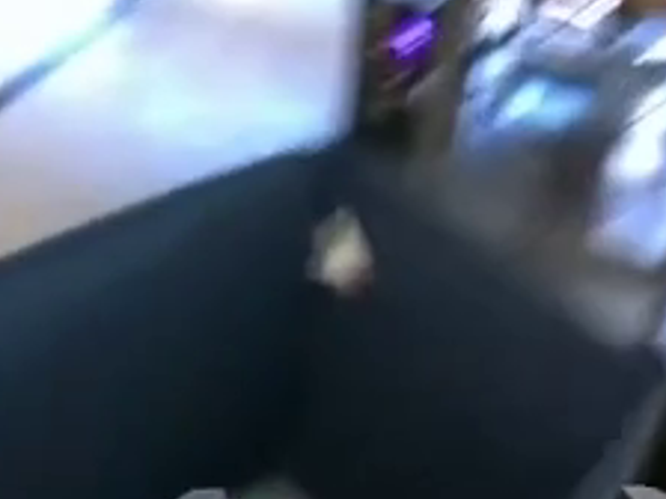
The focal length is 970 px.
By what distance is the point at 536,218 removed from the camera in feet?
8.32

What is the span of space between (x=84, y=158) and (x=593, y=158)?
1.45 meters

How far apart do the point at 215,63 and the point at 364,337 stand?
286.6cm

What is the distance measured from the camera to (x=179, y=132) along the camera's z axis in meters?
2.98

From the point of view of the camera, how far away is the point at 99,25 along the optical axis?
3.58m

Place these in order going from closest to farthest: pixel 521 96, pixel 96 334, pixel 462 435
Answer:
pixel 96 334 → pixel 462 435 → pixel 521 96

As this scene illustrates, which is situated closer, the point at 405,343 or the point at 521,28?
the point at 405,343

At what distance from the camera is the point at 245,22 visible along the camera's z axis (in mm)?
3703

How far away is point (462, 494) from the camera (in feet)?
2.04

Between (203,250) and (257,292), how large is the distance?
0.209ft

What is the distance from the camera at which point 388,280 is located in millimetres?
626

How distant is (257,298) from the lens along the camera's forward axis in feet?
2.03

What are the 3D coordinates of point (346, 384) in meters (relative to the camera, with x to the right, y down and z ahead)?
(0.009, 0.096, 0.675)

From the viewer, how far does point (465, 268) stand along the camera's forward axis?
0.58 meters

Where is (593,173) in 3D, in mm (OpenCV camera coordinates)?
(720, -204, 2699)

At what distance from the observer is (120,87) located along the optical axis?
125.60 inches

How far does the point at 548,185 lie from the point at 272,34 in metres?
1.41

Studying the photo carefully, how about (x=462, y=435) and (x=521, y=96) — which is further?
(x=521, y=96)

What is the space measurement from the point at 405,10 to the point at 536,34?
2.886ft

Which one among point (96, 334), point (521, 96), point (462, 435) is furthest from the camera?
point (521, 96)

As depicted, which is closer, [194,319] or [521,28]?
[194,319]

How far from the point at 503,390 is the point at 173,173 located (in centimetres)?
228.3

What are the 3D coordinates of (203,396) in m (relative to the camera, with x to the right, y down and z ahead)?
(-0.084, 0.096, 0.618)
